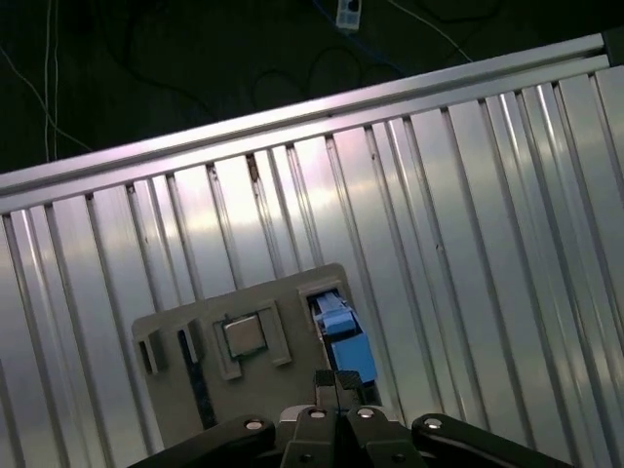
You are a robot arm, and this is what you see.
is the point at (71,114) behind the point at (527,305) depth-wise
True or false? Answer: true
is the point at (536,443) behind the point at (62,92) depth-wise
True or false? Answer: false
Depth to the point at (37,413), please. [m] Answer: 0.361 m
If I'm looking through this camera, how far away is the point at (330,122) (m)? Answer: 0.379 m
What is the Euclidean distance between the point at (527,305) and the point at (504,64) (m)? Answer: 0.243 m
What distance is the point at (504,64) from the camera at (m)? Answer: 0.385 m
